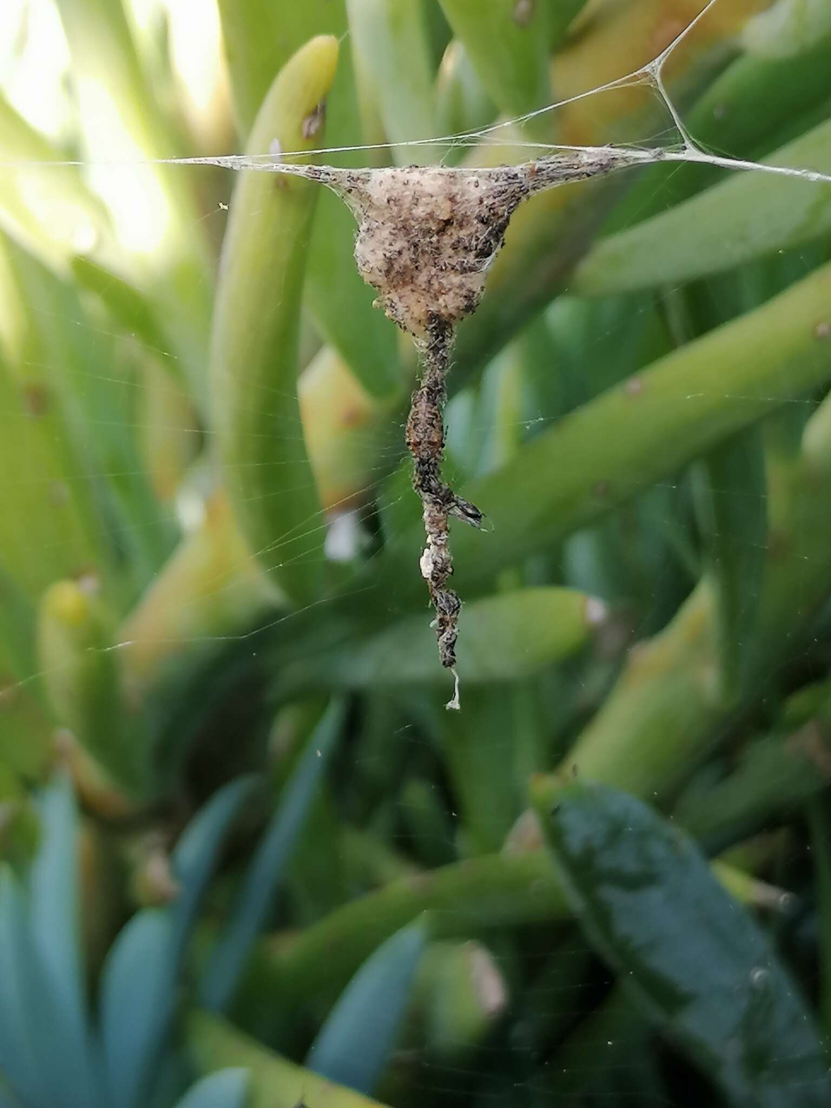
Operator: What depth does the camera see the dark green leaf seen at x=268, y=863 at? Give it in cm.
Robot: approx. 17.7 centimeters
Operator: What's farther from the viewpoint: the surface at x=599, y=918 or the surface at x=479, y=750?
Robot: the surface at x=479, y=750
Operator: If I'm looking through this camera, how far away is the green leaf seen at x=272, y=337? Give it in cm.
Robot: approx. 15.0 centimeters
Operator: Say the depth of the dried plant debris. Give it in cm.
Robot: approx. 14.2 centimeters
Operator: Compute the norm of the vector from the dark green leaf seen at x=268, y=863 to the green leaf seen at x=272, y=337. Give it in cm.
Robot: approx. 7.6 centimeters
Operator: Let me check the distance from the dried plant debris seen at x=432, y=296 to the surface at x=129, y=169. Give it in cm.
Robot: approx. 5.1 centimeters
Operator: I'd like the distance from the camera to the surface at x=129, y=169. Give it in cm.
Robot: approx. 16.4 centimeters
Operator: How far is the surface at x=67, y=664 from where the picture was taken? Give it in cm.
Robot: approx. 16.3 centimeters
